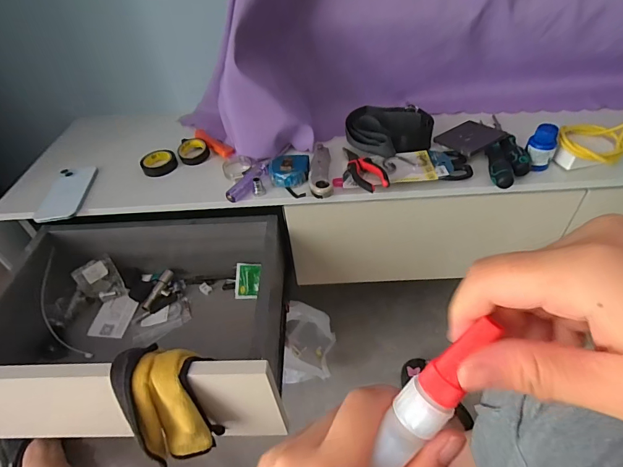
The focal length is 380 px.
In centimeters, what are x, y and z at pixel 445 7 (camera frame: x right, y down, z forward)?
(22.6, -38.2, 63.7)

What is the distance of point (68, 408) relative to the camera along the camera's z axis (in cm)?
103.7

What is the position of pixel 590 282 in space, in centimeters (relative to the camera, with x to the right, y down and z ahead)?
(8.6, 1.5, 11.6)

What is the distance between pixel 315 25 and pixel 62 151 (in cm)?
58.7

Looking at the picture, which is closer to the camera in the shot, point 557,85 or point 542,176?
point 542,176

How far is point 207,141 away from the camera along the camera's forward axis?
718 millimetres

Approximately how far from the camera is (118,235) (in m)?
0.736

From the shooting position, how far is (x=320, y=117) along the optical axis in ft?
2.434

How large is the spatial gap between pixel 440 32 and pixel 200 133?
0.494m

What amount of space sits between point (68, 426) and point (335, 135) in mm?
1047

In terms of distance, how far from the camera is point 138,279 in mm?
754

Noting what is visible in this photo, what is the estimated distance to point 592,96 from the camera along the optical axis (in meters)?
0.770

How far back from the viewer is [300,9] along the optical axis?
616mm

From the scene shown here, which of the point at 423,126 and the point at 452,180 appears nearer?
the point at 452,180

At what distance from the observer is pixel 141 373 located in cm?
43.5

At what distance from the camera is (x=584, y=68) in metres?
0.728

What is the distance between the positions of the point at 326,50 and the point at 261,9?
157mm

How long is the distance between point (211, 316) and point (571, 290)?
678mm

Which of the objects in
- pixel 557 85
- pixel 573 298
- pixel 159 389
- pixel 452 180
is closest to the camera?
pixel 573 298

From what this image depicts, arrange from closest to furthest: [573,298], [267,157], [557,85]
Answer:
[573,298], [267,157], [557,85]

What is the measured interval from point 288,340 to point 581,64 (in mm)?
835

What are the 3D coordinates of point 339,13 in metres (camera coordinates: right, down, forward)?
(0.047, -0.379, 0.647)

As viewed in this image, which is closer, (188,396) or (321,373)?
(188,396)
